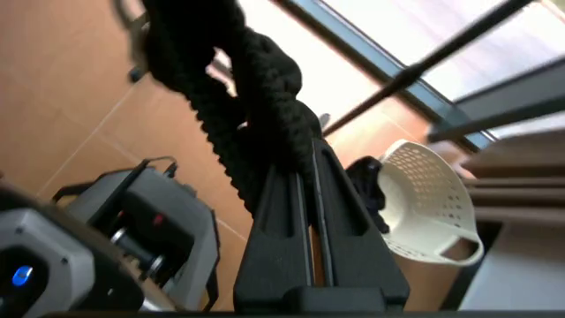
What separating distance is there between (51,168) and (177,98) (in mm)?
553

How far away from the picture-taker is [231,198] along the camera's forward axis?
1195 mm

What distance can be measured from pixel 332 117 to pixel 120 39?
99.3 cm

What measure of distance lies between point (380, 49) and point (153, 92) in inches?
41.62

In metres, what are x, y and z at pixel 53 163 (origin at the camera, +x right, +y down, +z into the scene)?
(-0.894, 0.018, 1.108)

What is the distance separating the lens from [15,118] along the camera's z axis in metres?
1.112

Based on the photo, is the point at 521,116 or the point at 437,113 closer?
the point at 521,116

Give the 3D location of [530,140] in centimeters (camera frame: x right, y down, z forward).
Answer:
(91.1, -7.1, 103.2)

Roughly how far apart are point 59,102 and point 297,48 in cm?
103.5

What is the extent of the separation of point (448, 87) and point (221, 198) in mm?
1156

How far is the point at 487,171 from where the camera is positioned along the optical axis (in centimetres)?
119.7

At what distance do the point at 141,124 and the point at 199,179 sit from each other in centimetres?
33.6

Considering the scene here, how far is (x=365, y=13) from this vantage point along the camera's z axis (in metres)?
1.295

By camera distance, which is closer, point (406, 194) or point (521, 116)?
point (521, 116)

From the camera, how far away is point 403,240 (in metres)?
1.127

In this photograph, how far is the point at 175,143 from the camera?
47.08 inches

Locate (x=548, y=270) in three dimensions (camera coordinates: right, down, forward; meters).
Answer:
(0.929, 0.387, 0.981)

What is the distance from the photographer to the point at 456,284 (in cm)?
129.9

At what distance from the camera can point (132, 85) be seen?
120.4cm

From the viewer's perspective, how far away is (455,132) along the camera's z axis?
121.1cm
